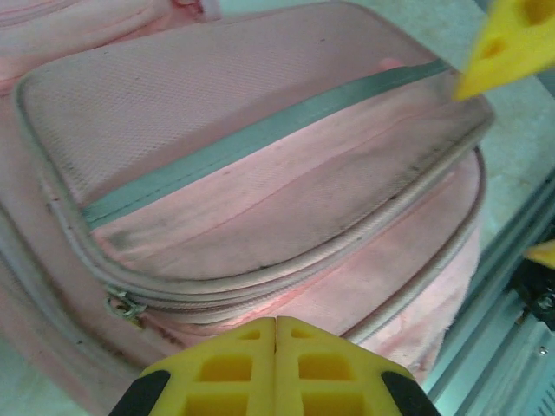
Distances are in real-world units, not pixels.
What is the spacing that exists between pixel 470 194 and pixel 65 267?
196 millimetres

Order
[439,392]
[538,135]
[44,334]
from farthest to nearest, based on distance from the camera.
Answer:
[538,135] > [439,392] > [44,334]

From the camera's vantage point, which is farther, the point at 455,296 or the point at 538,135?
the point at 538,135

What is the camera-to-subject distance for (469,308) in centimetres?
33.6

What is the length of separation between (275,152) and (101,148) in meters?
0.068

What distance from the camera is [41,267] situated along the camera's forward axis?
0.135 meters

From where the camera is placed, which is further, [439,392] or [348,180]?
[439,392]

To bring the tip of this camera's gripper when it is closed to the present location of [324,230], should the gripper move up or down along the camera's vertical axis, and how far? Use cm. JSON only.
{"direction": "up", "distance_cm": 2.7}

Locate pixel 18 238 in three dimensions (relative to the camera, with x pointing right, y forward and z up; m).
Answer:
(-0.102, 0.135, -0.011)

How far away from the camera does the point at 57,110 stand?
0.139m

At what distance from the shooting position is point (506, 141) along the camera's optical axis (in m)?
0.450

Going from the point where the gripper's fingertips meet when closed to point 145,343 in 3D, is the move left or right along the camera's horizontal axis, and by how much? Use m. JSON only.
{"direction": "left", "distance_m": 0.048}

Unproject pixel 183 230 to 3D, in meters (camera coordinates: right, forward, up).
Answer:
(-0.031, 0.118, -0.007)

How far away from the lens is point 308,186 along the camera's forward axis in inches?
5.42

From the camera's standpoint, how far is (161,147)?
0.138 m

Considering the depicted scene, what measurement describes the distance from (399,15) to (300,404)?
53.5 centimetres

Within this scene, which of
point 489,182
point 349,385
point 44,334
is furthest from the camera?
point 489,182

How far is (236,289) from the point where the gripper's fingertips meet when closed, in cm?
2.1

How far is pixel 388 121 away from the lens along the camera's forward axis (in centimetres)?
16.5

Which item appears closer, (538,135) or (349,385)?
(349,385)

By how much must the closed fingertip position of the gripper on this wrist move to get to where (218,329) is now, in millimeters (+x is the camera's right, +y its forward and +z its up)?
(-19, 23, -7)

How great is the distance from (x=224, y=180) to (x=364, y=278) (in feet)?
0.244

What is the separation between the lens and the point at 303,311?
5.35 inches

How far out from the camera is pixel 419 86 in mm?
176

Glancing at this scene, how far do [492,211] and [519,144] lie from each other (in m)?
0.137

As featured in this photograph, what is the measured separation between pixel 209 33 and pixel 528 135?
0.491m

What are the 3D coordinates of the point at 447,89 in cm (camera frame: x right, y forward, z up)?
(9.7, 18.6, 6.7)
